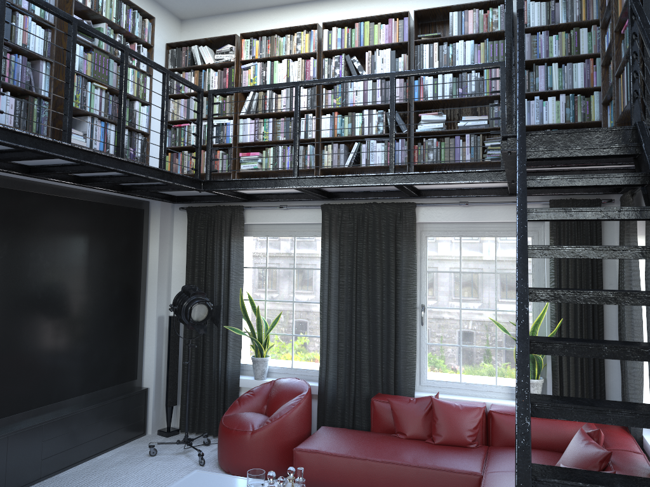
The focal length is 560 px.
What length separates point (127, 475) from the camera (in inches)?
185

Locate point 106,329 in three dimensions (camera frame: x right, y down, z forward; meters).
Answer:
(-2.08, 1.04, 5.38)

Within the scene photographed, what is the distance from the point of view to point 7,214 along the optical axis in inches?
171

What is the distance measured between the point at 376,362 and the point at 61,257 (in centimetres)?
295

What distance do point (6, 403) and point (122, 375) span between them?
52.2 inches

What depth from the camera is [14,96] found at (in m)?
4.17

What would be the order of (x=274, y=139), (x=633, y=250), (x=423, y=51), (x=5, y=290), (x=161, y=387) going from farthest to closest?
(x=161, y=387) → (x=274, y=139) → (x=423, y=51) → (x=5, y=290) → (x=633, y=250)

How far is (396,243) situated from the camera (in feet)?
17.4

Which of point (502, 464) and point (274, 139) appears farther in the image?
point (274, 139)

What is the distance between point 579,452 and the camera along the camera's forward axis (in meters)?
3.62

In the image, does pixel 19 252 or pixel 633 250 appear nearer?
pixel 633 250

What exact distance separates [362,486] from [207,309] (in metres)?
2.05

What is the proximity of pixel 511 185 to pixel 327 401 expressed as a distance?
2.62 meters

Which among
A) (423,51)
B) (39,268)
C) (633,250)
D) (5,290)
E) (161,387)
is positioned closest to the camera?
(633,250)

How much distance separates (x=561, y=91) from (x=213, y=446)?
4569 mm

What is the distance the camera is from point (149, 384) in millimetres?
5871

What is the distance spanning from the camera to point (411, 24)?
209 inches

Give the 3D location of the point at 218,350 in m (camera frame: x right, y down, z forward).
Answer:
(-1.10, 1.33, 5.80)

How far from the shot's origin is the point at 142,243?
19.3ft

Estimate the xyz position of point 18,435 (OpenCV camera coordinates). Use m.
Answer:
(-2.37, 1.66, 4.34)

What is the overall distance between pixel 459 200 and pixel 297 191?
158 cm

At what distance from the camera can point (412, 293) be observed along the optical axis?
5.21 m

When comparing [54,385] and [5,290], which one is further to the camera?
[54,385]
